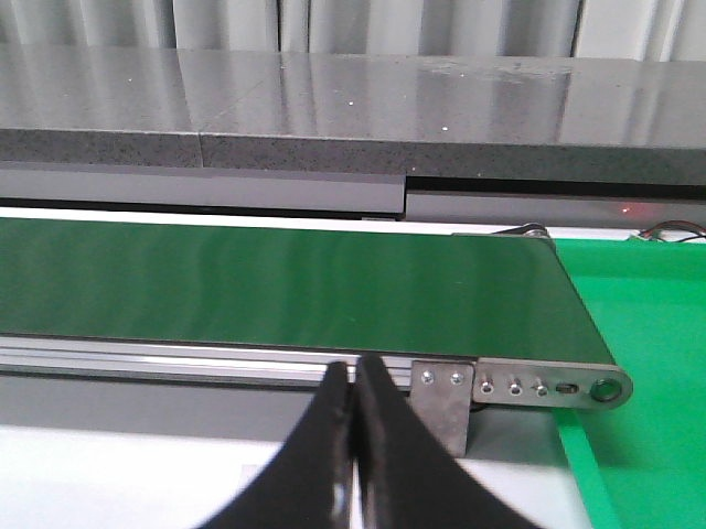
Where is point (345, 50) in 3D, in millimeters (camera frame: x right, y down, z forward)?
(-22, -396, 1057)

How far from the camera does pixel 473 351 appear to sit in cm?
29.3

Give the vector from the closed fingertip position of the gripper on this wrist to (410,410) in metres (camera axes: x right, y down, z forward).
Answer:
(0.008, -0.005, -0.026)

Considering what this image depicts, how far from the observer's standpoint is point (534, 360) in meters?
0.285

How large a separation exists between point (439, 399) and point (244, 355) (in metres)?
0.111

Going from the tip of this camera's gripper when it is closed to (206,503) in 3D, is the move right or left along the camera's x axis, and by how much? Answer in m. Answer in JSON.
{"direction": "left", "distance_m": 0.081}

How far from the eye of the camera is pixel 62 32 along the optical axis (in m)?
1.112

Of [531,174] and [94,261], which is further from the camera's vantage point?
[531,174]

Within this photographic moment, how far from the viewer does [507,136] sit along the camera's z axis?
57.0cm

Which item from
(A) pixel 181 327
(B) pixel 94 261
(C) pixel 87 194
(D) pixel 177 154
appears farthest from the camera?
(C) pixel 87 194

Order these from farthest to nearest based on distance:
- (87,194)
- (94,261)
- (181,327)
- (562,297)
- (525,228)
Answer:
(87,194)
(525,228)
(94,261)
(562,297)
(181,327)

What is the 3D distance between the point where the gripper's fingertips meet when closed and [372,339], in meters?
0.188

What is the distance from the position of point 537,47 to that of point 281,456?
1.113m

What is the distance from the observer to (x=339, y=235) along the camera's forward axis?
419 millimetres

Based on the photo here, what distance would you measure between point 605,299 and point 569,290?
0.129 metres

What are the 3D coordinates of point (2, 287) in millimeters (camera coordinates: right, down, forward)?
(-229, 22, 353)

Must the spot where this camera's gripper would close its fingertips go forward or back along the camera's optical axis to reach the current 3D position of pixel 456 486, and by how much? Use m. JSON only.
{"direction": "back", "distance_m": 0.048}

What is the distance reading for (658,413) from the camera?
0.341m

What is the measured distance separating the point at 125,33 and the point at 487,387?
1099mm

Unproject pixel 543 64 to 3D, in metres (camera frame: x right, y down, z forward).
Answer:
(0.334, -0.339, 0.977)

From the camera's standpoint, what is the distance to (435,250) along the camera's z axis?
39.5 centimetres

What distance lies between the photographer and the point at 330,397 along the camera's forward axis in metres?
0.095

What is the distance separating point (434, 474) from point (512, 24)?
43.35 inches

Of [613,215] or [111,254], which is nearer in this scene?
[111,254]

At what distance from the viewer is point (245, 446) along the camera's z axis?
0.326 m

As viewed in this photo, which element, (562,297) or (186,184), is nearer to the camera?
(562,297)

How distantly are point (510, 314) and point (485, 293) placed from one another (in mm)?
25
